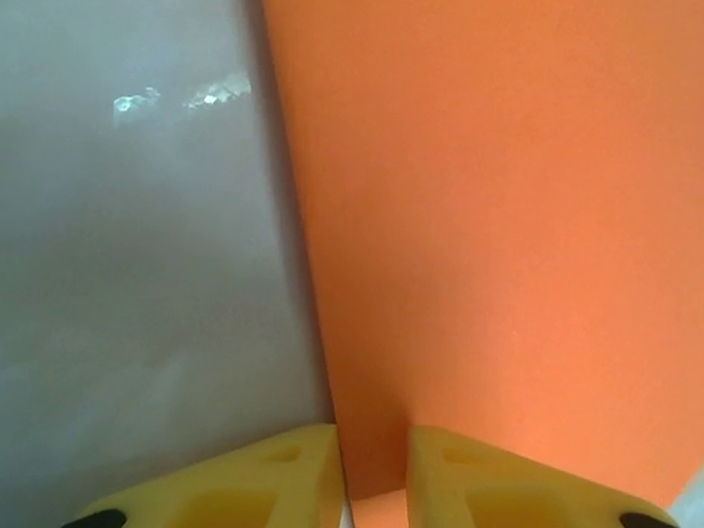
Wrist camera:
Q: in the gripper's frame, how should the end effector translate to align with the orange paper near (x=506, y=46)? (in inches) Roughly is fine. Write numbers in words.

right by one inch, up by two inches

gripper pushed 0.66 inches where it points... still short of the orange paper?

yes

